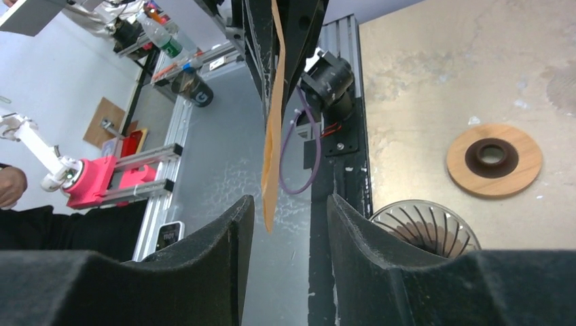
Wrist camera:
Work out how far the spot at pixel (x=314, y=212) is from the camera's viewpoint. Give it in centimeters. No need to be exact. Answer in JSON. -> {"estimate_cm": 55}
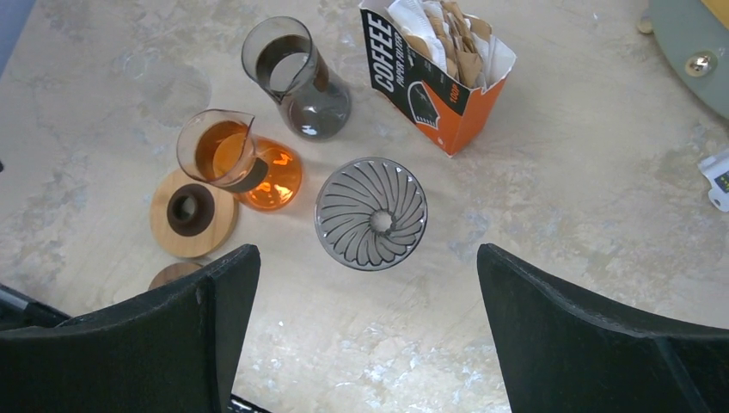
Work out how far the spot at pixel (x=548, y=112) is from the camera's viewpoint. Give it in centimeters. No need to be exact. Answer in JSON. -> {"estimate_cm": 43}
